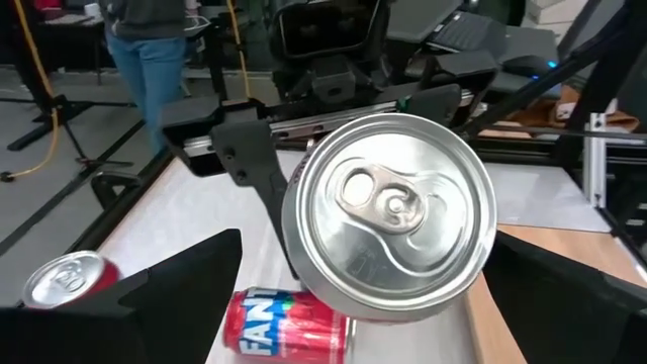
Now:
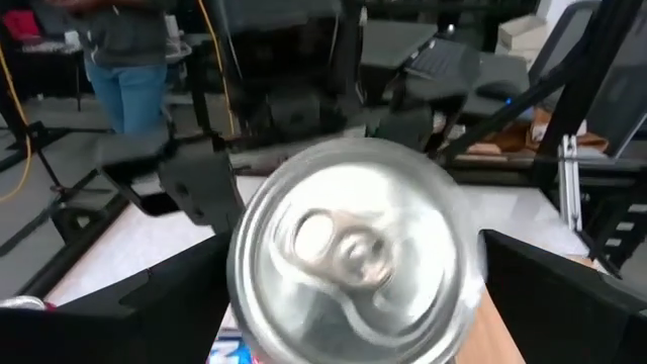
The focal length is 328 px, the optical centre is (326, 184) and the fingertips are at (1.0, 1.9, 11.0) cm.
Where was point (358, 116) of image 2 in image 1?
[389, 90]
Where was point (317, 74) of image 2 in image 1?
[355, 48]
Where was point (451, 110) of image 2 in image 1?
[479, 86]
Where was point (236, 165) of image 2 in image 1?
[275, 132]
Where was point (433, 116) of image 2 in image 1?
[461, 91]
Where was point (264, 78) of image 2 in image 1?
[306, 51]
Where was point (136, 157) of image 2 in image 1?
[192, 120]
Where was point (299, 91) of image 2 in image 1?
[337, 64]
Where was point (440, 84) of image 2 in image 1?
[470, 59]
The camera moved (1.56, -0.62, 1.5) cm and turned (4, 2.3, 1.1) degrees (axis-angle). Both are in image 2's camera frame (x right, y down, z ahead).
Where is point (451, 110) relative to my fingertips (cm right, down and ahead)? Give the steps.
Match in image 1: (479, 86)
Lens distortion: small, but the point shifts too little to triangulate reliably
Depth by eye ≈ 16.2 cm
Right of the camera = (x - centre x) · depth / focal length = (451 - 326) · 16.2 / 328 = 6.2 cm
Down from the camera = (y - centre y) · depth / focal length = (110 - 184) · 16.2 / 328 = -3.7 cm
Offset = (right, down, depth) - fingertips = (6.2, -3.7, 16.2) - (1.0, 1.9, 11.0) = (5.2, -5.6, 5.2) cm
Between the fingers? no
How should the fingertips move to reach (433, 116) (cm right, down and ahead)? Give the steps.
Match in image 1: (461, 91)
Lens distortion: small
Without the rotation = (461, 91) rotated by (-4, -2.3, -1.1) degrees = (442, 114)
Shift in x = 442 - 433 = 9 px, too small to triangulate
Depth by eye ≈ 15.8 cm
Right of the camera = (x - centre x) · depth / focal length = (433 - 326) · 15.8 / 328 = 5.2 cm
Down from the camera = (y - centre y) · depth / focal length = (116 - 184) · 15.8 / 328 = -3.3 cm
Offset = (right, down, depth) - fingertips = (5.2, -3.3, 15.8) - (1.0, 1.9, 11.0) = (4.2, -5.2, 4.8) cm
Between the fingers? no
